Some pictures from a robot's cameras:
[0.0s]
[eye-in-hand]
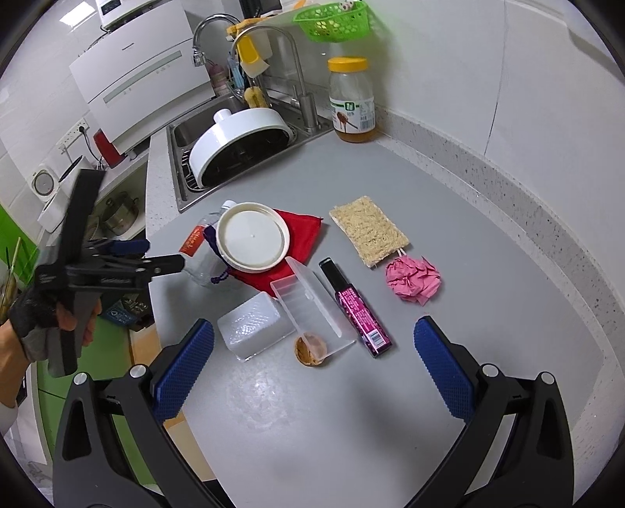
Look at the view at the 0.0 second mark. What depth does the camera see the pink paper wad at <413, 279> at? 24.4 centimeters
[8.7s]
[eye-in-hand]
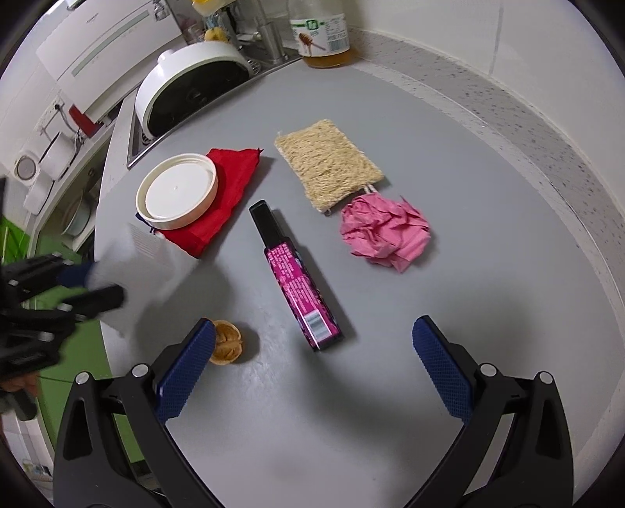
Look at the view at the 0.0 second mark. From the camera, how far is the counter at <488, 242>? 27.5 centimeters
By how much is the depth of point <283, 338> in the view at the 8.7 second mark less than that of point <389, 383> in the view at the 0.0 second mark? 4.4 centimeters
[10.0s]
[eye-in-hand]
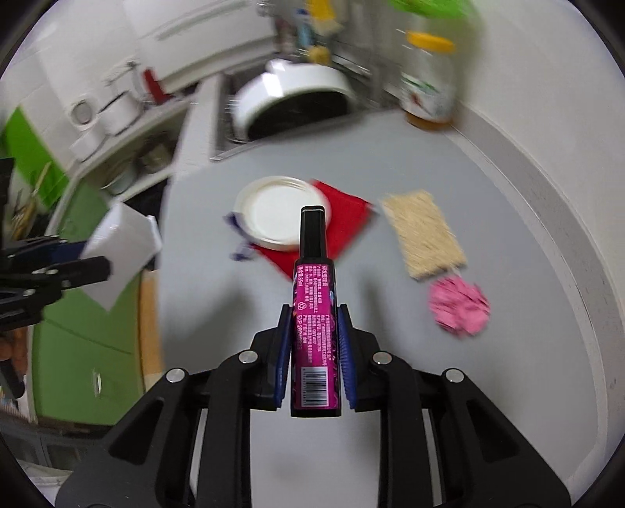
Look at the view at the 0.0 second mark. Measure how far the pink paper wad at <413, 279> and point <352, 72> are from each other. 35.5 centimeters
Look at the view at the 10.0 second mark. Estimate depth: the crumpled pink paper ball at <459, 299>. 18.5 centimeters
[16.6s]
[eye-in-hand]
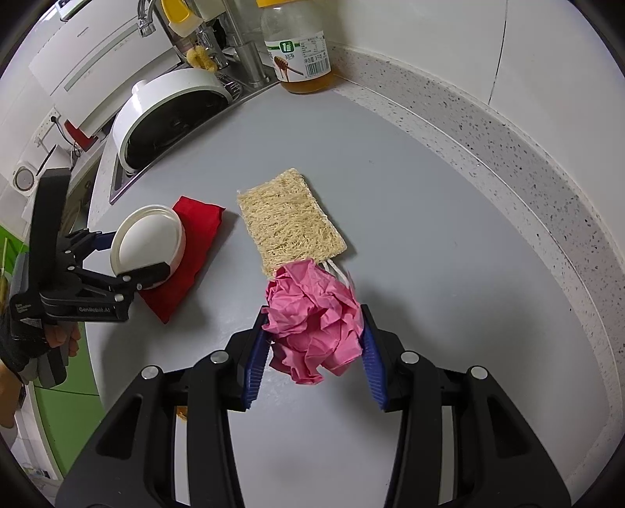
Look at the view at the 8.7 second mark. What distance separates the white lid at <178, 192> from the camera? 21.8 centimeters
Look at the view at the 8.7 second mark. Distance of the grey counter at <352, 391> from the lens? 14.4 centimeters
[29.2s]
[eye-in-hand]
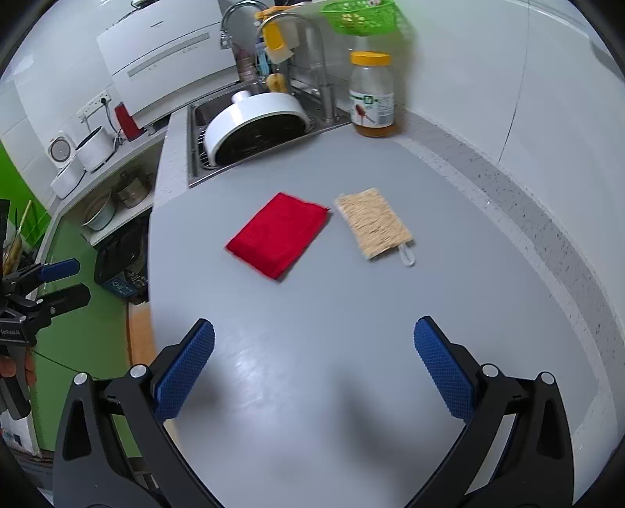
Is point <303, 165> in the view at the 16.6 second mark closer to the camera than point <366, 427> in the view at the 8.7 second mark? no
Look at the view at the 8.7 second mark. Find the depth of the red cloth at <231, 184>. 22.7 centimeters
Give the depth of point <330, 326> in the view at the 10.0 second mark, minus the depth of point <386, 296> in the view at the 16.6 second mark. -6.2 centimeters
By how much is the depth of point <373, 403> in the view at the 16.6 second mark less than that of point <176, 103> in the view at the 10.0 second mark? 70.4 centimeters
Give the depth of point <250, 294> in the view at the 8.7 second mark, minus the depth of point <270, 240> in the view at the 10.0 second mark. -6.1 centimeters
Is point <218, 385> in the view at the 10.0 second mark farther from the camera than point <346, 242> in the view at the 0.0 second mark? no
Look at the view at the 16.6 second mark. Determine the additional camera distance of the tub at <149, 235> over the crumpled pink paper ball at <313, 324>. 11.5 centimeters
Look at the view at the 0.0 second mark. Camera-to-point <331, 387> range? 22.0 centimeters
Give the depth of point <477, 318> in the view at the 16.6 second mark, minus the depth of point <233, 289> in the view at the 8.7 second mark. -4.2 centimeters
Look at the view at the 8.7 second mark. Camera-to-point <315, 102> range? 26.9 centimeters
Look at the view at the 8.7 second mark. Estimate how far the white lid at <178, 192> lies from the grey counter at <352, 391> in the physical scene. 24.2 centimeters
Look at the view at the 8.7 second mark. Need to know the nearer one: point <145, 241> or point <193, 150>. point <145, 241>
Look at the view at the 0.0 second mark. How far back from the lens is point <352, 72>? 32.7 centimeters
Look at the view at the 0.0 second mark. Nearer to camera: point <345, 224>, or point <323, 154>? point <345, 224>
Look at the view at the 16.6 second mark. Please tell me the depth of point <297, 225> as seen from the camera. 18.4 centimeters
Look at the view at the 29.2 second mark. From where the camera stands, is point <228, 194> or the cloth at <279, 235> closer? the cloth at <279, 235>
